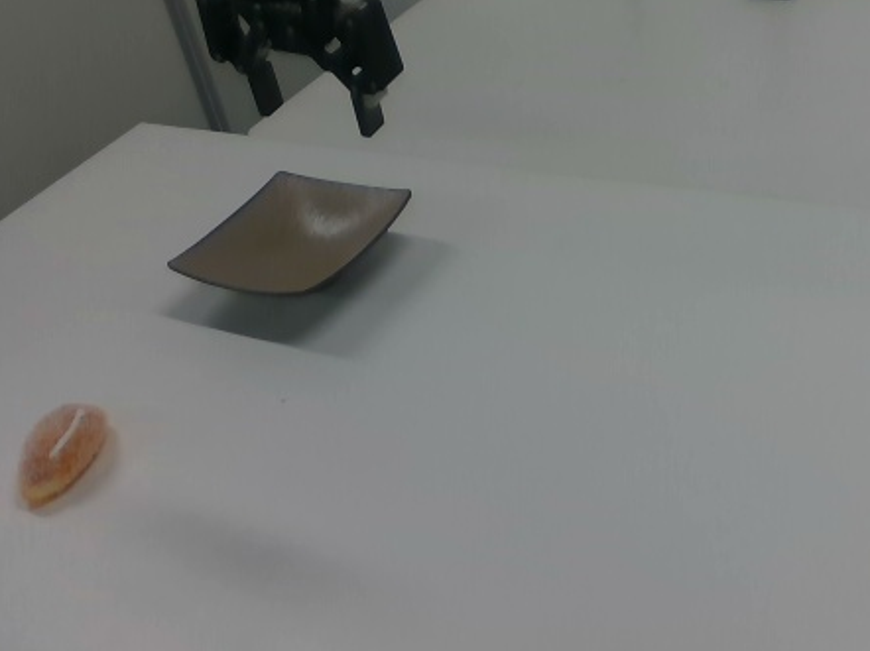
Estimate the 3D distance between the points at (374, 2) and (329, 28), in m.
0.036
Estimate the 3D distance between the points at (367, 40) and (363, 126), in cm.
7.7
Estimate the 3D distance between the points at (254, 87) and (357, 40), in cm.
12.1
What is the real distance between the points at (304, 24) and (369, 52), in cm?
5.2
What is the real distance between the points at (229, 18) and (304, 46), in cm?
8.0
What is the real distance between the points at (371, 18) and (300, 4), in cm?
4.9
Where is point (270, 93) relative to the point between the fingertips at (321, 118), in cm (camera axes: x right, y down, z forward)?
-4.0, -2.0, 0.9
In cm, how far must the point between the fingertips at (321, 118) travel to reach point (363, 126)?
4.9
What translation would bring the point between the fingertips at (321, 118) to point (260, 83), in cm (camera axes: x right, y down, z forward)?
-4.4, -2.6, -0.2
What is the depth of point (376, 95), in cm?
83.6
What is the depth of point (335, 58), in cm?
81.1
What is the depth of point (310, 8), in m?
0.793
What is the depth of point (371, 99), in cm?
82.8
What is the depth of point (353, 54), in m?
0.826
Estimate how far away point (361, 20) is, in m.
0.779
